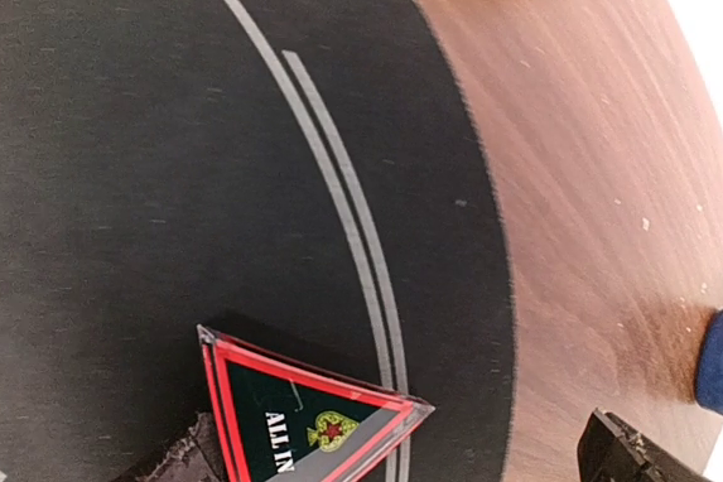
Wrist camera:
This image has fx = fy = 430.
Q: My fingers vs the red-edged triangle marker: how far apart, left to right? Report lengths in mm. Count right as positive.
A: -25
